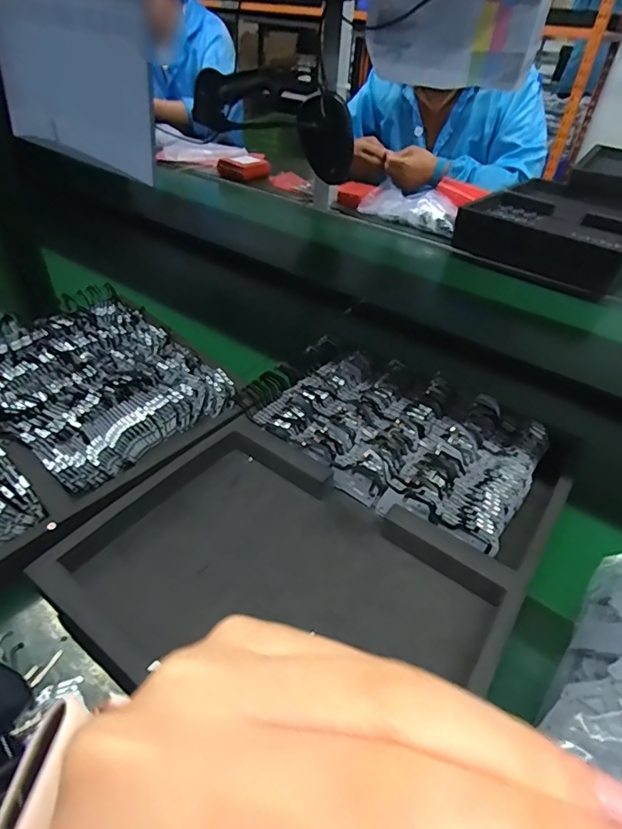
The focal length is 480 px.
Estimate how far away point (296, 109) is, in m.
0.920
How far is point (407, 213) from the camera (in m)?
1.010
